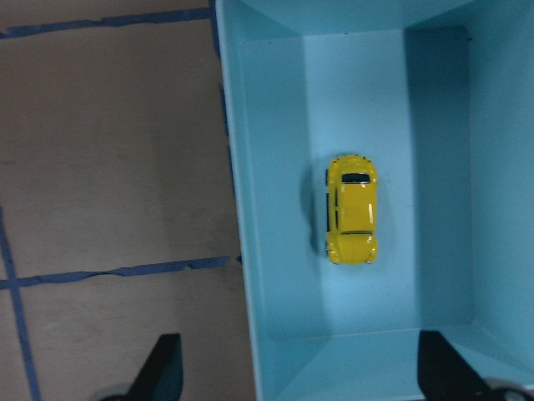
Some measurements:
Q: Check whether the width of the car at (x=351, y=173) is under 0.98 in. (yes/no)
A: no
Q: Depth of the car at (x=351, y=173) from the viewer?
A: 35 cm
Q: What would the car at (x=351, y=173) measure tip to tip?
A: 10 cm
